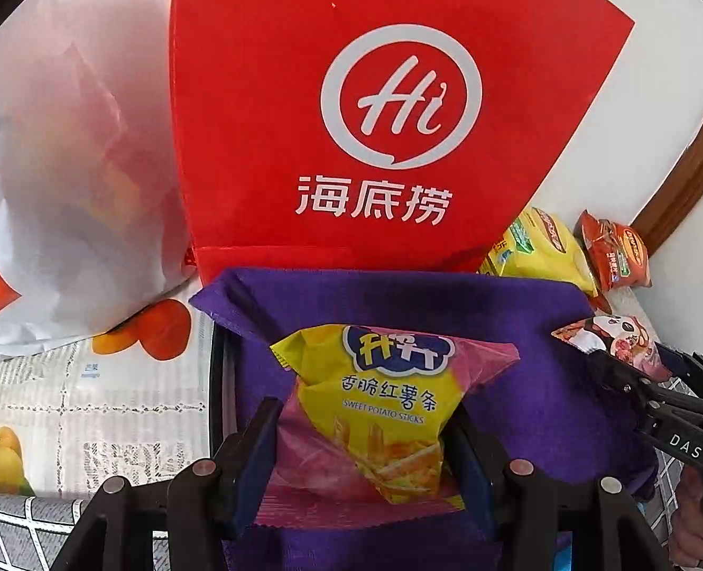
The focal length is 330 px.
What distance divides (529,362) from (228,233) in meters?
0.249

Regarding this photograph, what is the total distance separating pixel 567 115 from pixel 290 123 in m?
0.161

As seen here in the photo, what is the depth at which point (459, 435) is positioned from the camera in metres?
0.081

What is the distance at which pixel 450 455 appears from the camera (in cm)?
8.6

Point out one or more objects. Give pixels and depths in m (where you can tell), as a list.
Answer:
- tall red paper bag (368,112): 0.146 m
- purple cloth (542,324): 0.265 m
- white plastic Miniso bag (40,165)

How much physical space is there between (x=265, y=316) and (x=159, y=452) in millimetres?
111

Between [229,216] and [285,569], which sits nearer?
[285,569]

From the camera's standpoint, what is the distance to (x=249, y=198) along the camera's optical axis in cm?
17.3

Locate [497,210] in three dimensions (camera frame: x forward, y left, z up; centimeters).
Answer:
(20.8, -10.1, 5.5)

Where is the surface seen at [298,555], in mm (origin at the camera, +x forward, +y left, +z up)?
(124, 29, -139)

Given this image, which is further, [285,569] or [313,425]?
[285,569]

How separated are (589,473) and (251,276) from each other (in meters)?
0.299

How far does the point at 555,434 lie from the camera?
19.7 centimetres

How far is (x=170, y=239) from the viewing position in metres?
0.205

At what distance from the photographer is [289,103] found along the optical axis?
135 mm

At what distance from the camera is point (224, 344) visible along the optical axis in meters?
0.182

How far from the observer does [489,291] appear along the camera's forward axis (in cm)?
25.1

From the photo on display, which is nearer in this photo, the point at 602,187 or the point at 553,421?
the point at 553,421
